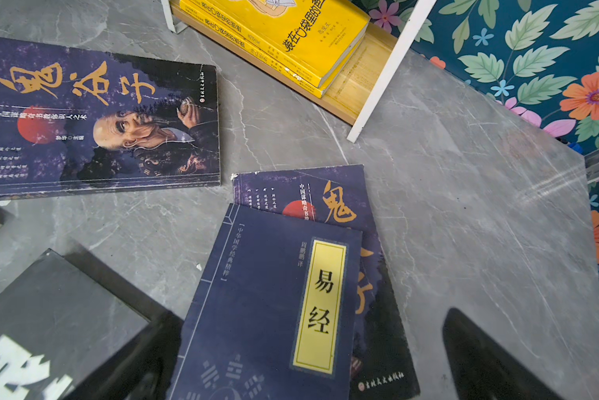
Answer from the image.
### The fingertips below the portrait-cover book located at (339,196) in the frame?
yes

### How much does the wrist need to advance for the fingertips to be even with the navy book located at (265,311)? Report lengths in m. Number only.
0.081

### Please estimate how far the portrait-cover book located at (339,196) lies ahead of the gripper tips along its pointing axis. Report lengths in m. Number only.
0.189

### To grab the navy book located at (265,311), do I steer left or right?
left

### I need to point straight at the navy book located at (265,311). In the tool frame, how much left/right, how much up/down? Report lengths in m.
left 0.033, down 0.102

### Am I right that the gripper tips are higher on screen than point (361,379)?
yes

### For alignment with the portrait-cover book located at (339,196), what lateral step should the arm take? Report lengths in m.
right 0.037

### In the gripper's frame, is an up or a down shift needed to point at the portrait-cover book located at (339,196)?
down

